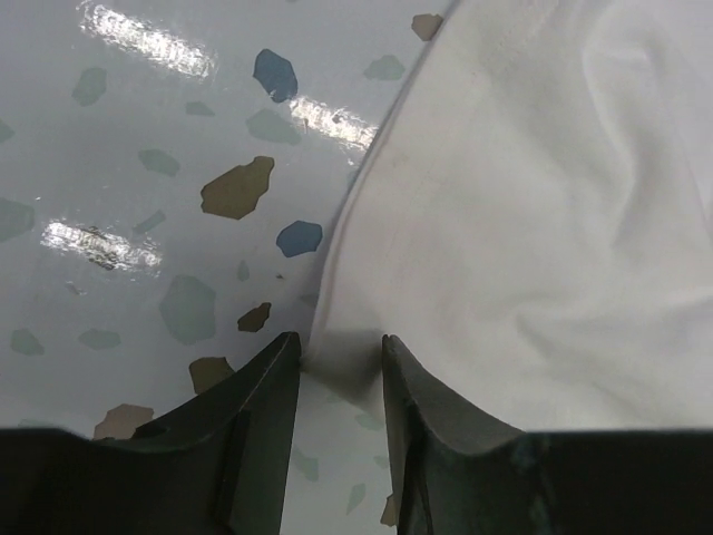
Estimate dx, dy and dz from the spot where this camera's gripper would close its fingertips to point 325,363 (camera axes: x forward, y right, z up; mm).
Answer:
(12, -6, -10)

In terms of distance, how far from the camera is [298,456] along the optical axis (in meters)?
0.167

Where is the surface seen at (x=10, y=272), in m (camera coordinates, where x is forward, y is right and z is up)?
(0.125, -0.103, 0.000)

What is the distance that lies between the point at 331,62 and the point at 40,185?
0.093 metres

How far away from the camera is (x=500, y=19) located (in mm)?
148

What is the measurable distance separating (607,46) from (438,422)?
162 millimetres

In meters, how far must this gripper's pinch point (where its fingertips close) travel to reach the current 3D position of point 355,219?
0.043

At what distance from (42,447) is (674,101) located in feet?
0.742

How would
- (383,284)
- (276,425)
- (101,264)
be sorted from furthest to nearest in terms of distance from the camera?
(383,284) > (101,264) > (276,425)

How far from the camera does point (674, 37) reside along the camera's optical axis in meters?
0.170

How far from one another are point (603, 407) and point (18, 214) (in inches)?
9.63

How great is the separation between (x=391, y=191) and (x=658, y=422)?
7.43 inches

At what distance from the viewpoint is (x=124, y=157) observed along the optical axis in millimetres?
126

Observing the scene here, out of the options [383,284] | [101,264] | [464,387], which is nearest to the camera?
[101,264]

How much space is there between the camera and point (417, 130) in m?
0.149

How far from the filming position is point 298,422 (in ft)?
0.536

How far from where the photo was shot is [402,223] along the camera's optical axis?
0.512 feet

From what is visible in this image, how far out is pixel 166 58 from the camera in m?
0.123

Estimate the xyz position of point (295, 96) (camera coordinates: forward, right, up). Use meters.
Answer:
(0.136, -0.021, 0.055)

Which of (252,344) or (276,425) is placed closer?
(276,425)

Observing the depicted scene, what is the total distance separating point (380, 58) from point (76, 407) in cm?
15.0

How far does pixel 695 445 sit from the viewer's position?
0.033m

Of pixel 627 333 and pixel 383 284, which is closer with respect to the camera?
pixel 383 284

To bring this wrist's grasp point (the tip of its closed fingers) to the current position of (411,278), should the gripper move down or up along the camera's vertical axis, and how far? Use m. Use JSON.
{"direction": "up", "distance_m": 0.022}

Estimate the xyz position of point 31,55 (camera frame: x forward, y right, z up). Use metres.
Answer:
(0.115, -0.088, 0.058)

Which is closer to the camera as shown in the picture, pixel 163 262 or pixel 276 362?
pixel 276 362

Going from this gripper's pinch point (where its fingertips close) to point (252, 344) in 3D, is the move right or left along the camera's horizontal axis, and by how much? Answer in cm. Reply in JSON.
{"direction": "left", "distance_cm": 3.1}
